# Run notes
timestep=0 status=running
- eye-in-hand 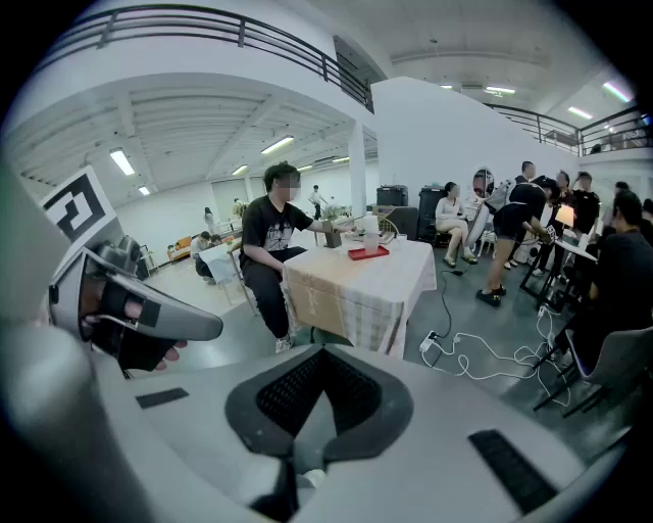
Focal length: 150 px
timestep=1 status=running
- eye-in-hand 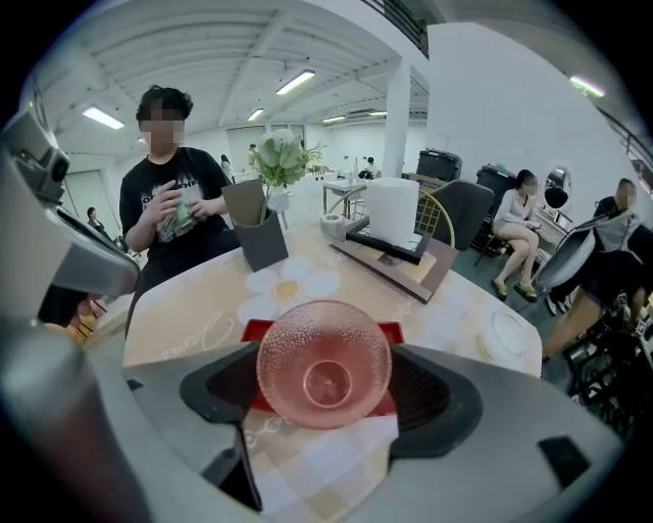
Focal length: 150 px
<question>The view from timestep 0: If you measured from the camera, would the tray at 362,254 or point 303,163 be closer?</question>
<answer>The tray at 362,254.</answer>
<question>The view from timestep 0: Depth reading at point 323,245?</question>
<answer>0.96 m.</answer>
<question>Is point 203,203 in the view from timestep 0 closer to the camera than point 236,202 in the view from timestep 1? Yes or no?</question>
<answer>No.</answer>
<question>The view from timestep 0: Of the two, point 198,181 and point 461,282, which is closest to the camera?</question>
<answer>Point 461,282.</answer>
